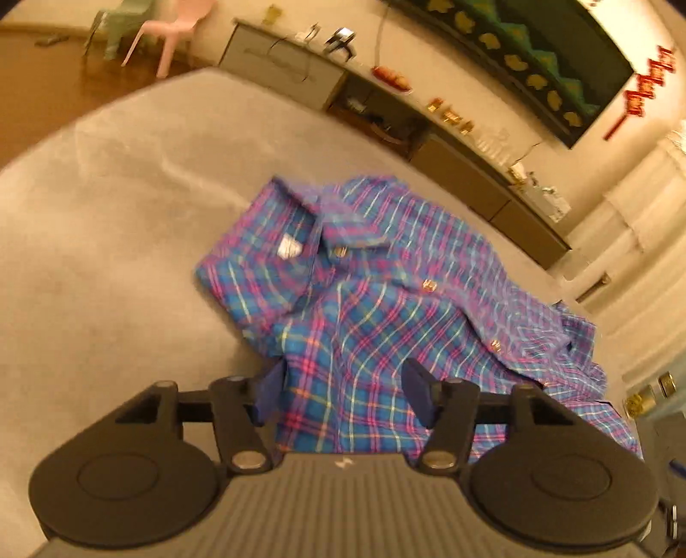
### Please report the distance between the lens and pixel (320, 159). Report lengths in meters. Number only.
0.342

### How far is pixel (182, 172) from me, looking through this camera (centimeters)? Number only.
23.0

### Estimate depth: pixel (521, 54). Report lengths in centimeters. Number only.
108.4

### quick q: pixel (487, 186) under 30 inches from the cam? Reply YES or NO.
NO.

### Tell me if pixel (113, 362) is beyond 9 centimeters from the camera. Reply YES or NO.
YES.

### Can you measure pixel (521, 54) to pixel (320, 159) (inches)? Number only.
62.1

